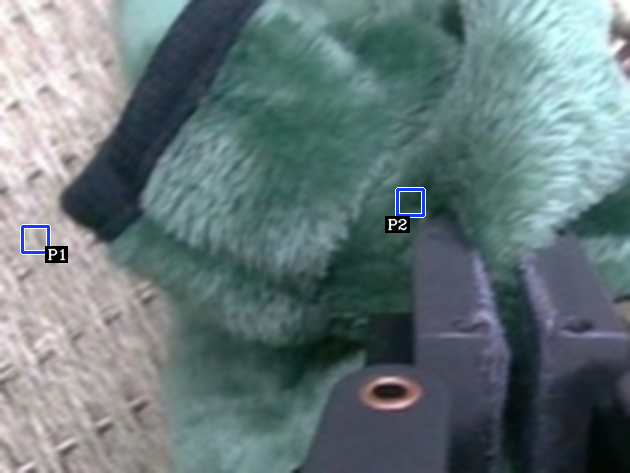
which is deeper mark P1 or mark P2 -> Mark P1
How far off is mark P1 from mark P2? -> Roughly 149mm
